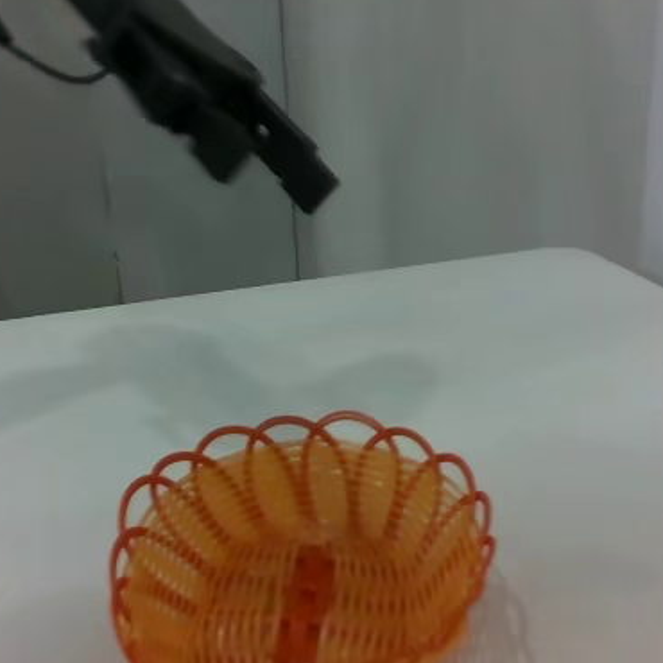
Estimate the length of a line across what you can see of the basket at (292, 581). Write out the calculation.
Actual span: about 13.5 cm
Opposite edges: (112, 594), (487, 568)
Apparent span = sqrt((487 - 112)^2 + (594 - 568)^2) = 376 px
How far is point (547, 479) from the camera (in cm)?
53.1
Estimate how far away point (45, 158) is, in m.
1.908
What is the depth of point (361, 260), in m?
1.674
